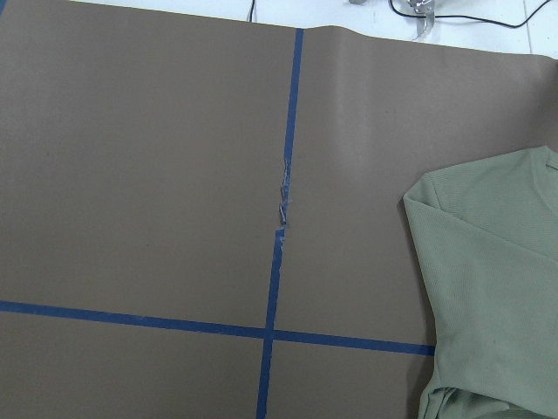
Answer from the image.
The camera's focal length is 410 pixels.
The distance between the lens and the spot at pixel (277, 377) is 16.0 inches.
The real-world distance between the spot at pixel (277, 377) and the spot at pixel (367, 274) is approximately 5.7 inches.
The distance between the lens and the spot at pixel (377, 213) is 18.5 inches.
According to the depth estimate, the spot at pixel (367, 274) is 17.6 inches from the camera.
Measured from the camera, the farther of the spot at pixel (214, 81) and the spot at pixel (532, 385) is the spot at pixel (214, 81).
